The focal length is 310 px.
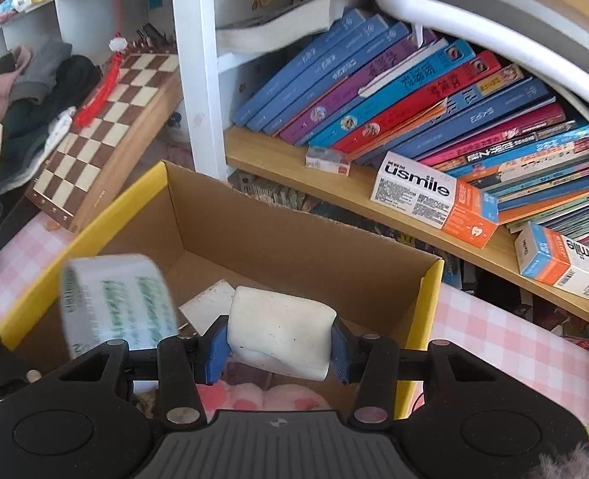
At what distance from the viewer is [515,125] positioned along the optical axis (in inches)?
10.36

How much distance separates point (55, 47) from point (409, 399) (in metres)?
0.665

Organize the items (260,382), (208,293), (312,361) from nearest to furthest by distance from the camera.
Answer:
(312,361) → (260,382) → (208,293)

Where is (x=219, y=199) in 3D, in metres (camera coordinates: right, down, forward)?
(-0.061, -0.033, 0.255)

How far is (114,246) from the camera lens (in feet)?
0.754

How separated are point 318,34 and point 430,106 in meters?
0.149

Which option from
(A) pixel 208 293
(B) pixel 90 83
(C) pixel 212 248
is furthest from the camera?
(B) pixel 90 83

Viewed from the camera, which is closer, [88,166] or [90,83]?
[88,166]

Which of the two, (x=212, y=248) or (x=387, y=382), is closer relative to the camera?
(x=387, y=382)

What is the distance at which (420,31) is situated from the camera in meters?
0.206

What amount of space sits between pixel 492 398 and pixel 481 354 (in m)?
0.281

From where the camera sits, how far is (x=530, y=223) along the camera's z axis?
304mm

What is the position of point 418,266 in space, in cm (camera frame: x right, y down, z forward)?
(8.6, 1.8, 21.0)

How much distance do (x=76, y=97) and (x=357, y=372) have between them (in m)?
0.570

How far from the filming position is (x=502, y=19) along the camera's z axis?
29.5cm

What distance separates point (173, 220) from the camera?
0.301 metres

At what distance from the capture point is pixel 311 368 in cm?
12.0

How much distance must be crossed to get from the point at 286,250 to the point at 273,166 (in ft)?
0.526

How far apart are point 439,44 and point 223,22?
9.87 inches

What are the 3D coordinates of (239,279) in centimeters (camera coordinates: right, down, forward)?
(-5.6, 4.1, 32.0)

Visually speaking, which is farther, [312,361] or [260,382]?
[260,382]

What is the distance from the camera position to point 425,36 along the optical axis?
10.03 inches

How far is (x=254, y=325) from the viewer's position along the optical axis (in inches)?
4.93
